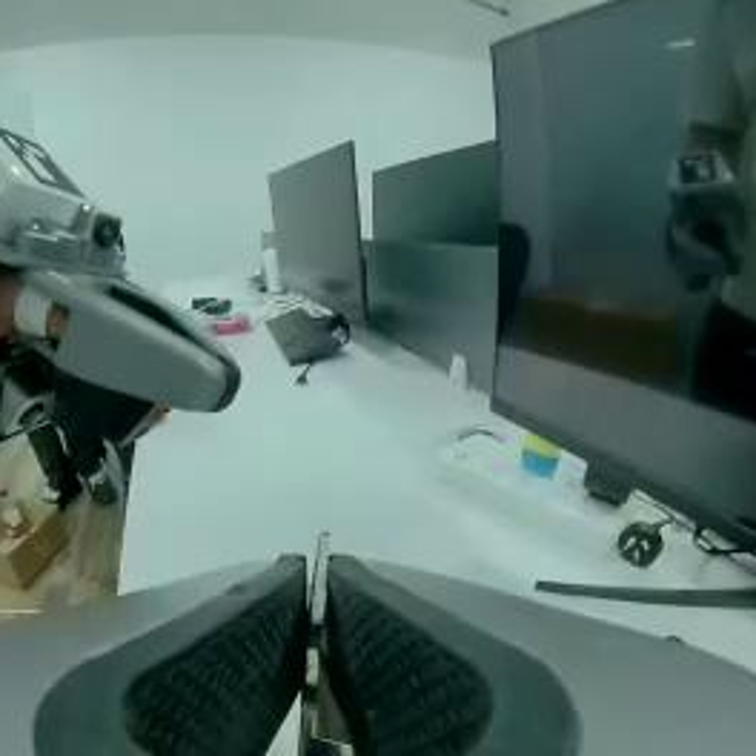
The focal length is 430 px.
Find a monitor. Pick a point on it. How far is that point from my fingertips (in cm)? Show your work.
Where the fingertips would meet: at (291, 550), depth ≈ 10.7 cm
Monitor: at (313, 193), depth ≈ 100.8 cm
Ahead = object depth - fingertip depth = 100.8 - 10.7 = 90.1 cm
Right of the fingertips ≈ -0.4 cm
Down from the fingertips ≈ -42.5 cm
Total distance = sqrt(ahead^2 + right^2 + down^2) = sqrt(90.1^2 + (-0.4)^2 + (-42.5)^2) = 99.6 cm
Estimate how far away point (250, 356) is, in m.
1.041
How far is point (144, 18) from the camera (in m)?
2.629
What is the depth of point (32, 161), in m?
0.196
